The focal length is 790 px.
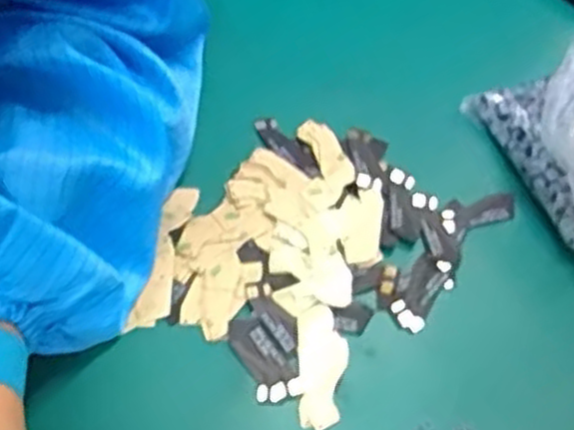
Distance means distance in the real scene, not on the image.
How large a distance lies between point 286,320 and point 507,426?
0.310 ft

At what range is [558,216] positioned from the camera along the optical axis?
0.34 m

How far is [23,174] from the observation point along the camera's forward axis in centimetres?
26.7

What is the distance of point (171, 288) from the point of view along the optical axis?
32.3 cm

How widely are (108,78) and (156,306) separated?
0.09 m

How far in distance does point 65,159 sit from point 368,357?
140 millimetres

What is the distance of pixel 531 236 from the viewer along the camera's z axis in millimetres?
356

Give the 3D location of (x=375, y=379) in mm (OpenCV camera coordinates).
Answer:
(34, 66, 310)

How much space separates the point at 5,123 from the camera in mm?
278

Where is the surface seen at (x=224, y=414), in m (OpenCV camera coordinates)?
(-0.025, 0.078, 0.301)

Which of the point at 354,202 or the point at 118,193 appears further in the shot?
the point at 354,202

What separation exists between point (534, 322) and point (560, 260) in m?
0.04

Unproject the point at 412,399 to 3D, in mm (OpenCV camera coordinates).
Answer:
(48, 72, 306)

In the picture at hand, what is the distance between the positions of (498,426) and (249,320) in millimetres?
104

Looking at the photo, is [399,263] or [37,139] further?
[399,263]

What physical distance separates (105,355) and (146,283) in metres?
0.03

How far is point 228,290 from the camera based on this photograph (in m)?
0.32

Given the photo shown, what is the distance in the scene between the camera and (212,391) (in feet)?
1.00

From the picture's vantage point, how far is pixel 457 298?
1.086 ft

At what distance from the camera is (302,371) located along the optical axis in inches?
12.12
